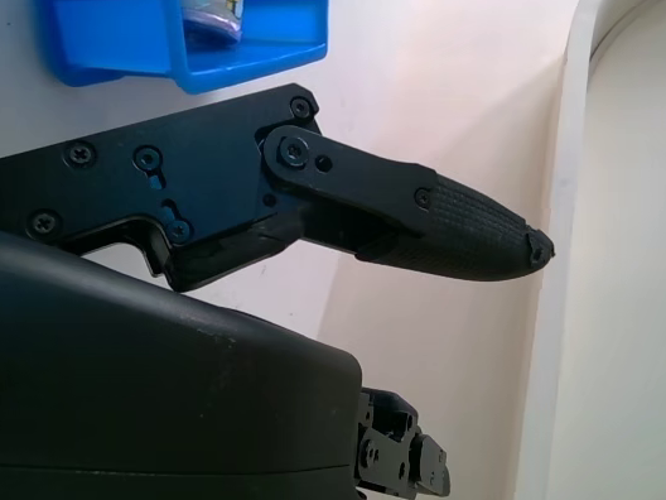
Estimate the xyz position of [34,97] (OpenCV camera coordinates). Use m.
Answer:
(-0.124, -0.063, 0.200)

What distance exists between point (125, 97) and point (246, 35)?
10.3cm

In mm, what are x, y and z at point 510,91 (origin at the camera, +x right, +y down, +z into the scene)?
(208, -186, 576)

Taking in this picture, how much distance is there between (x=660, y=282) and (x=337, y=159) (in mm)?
539

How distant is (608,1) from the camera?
512 mm

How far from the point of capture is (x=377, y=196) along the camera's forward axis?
3.50 inches

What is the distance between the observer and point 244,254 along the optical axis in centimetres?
8.3

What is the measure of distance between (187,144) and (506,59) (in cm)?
59.6

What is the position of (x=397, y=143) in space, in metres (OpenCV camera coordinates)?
(0.078, -0.129, 0.597)

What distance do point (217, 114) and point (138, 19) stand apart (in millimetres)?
129

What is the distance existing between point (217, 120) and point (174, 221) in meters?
0.019

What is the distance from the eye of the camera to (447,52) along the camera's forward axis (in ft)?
1.998

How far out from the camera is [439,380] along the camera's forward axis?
0.516 m

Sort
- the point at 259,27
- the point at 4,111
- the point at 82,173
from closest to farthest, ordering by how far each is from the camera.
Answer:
the point at 82,173, the point at 4,111, the point at 259,27

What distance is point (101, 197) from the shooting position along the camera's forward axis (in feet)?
0.241

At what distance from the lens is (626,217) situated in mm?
531

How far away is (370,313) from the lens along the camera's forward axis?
0.552 meters

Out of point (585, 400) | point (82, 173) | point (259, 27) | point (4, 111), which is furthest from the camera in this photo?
point (585, 400)

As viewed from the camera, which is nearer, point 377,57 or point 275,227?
point 275,227

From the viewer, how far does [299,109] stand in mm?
89

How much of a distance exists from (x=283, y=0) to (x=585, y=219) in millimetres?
410

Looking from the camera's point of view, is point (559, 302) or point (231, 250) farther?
point (559, 302)

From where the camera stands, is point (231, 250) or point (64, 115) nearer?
point (231, 250)
